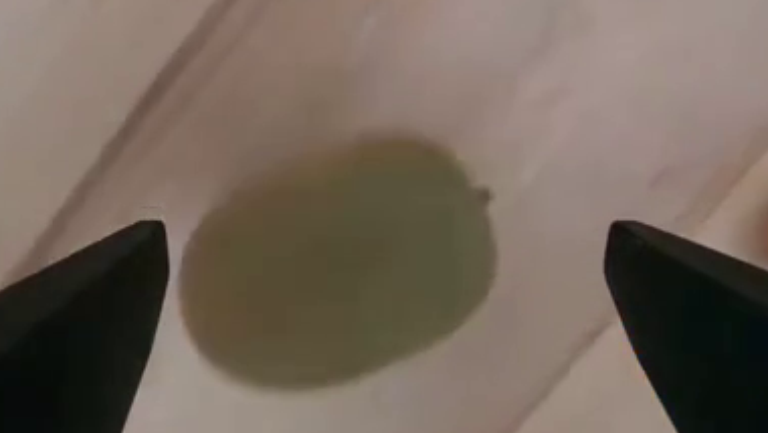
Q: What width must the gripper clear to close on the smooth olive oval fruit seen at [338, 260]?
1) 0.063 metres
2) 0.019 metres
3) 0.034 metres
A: 1
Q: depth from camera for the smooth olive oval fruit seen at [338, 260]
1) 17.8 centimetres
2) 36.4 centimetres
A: 1
